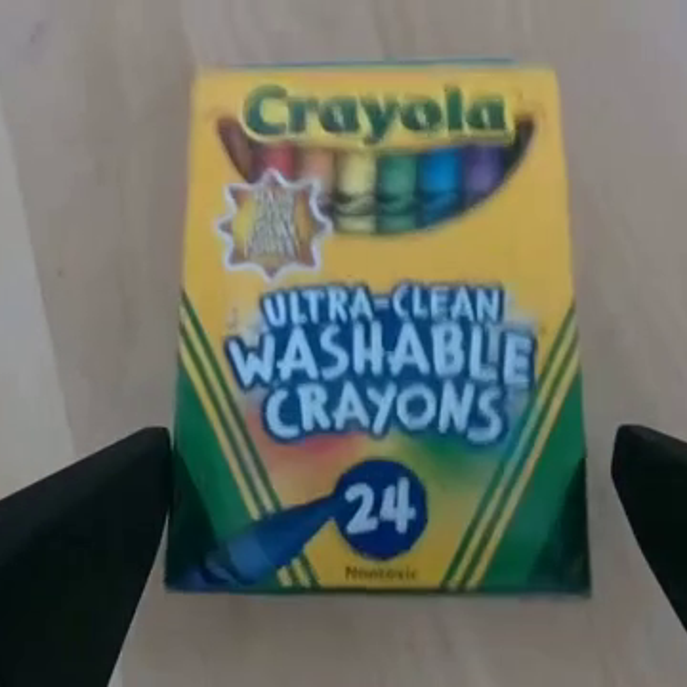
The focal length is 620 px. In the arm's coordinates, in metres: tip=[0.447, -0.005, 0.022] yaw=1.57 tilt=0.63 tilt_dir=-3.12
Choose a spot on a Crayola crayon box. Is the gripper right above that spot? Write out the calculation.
Crayola crayon box: at (374, 327)
Going straight down, the gripper lands at: (397, 456)
Error right in the picture ~ -0.004 m
Error up in the picture ~ 0.022 m
Picture right, in the arm's axes = (cos(yaw), sin(yaw)) = (cos(1.57), sin(1.57)) = (0.001, 1.000)
Picture up, in the arm's axes = (-sin(yaw), cos(yaw)) = (-1.000, 0.001)
Move = error right * picture right + error up * picture up = -0.004 * (0.001, 1.000) + 0.022 * (-1.000, 0.001) = (-0.022, -0.004) m
New position = tip + move = (0.447, -0.005) + (-0.022, -0.004) = (0.425, -0.009) m
Length of the move = sqrt((-0.022)**2 + (-0.004)**2) = 0.022 m
Lined up (within 0.02 m)? 0.022 >= 0.02, so no
